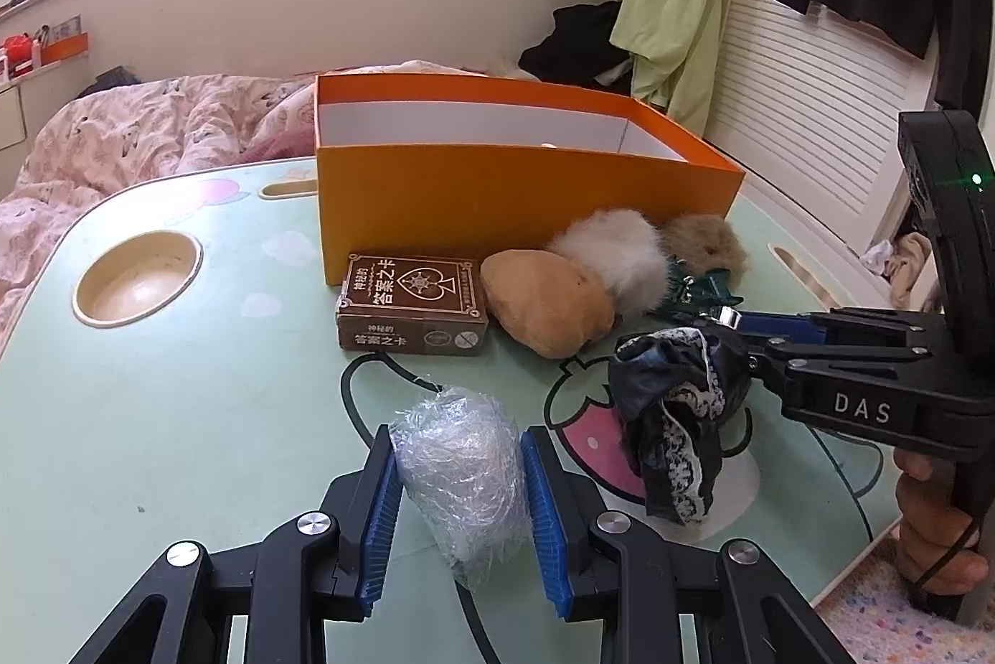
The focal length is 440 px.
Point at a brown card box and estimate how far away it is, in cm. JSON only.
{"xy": [412, 305], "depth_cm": 16.1}
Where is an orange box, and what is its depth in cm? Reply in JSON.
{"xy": [519, 183], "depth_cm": 17.8}
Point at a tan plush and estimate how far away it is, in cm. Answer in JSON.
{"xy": [548, 301], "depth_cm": 16.3}
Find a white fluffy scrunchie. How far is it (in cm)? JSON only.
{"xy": [612, 255], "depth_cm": 18.2}
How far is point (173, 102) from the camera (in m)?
0.663
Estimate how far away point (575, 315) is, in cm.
16.3
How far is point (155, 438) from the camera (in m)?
0.127
